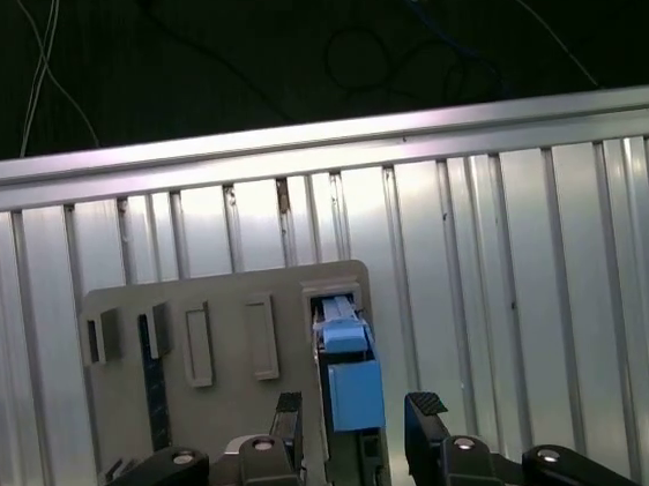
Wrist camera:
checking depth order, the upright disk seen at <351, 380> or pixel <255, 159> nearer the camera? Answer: the upright disk seen at <351, 380>
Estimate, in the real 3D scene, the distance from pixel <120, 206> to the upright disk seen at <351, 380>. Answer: 25.0 centimeters
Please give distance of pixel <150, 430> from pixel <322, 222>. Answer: 18.5 centimeters
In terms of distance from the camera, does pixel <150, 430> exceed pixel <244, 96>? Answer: no
